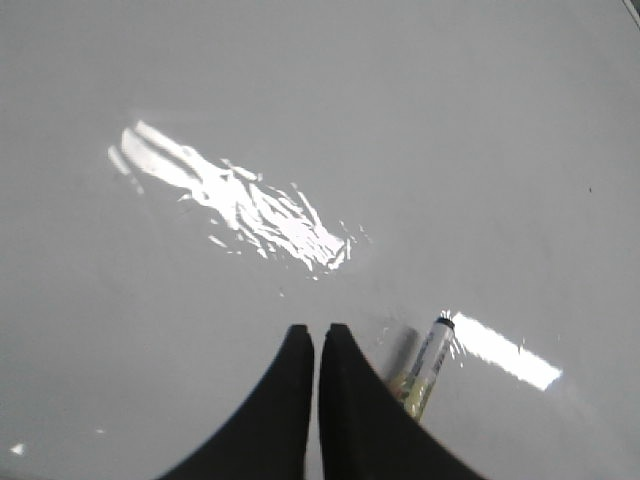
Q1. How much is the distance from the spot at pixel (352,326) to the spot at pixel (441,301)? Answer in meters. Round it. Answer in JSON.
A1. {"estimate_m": 0.09}

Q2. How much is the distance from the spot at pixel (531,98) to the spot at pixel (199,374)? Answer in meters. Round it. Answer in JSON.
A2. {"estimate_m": 0.40}

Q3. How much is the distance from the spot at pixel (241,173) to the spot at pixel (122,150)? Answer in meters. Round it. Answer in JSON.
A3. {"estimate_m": 0.06}

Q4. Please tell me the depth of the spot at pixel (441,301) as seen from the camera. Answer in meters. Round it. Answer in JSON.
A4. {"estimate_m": 0.36}

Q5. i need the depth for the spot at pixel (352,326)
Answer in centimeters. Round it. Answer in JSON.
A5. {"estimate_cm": 31}

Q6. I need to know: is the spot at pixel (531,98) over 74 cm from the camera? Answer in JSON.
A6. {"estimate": false}

